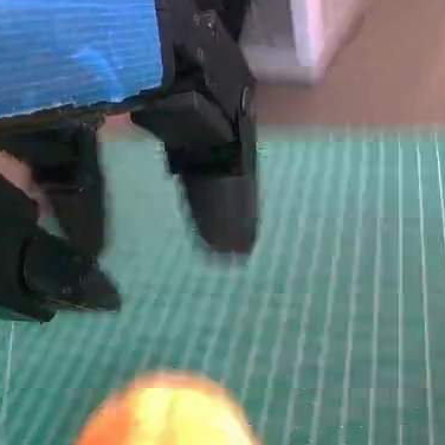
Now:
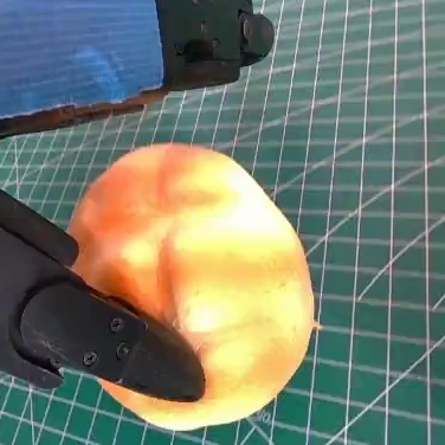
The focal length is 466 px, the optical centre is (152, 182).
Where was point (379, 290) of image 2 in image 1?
out of view
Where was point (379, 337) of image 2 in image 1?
out of view
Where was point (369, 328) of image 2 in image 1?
out of view
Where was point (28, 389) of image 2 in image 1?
out of view
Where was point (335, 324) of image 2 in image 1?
out of view
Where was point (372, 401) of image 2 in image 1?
out of view
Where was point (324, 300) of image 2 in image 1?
out of view
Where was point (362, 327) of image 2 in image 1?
out of view
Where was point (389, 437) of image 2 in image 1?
out of view
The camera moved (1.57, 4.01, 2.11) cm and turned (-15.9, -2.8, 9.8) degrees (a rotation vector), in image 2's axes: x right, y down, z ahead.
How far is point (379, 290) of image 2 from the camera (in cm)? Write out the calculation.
Same point in image 1: out of view, so can't triangulate
Estimated depth ~ 14.1 cm
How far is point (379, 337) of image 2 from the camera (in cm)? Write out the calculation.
Same point in image 1: out of view, so can't triangulate
Estimated depth ~ 13.4 cm
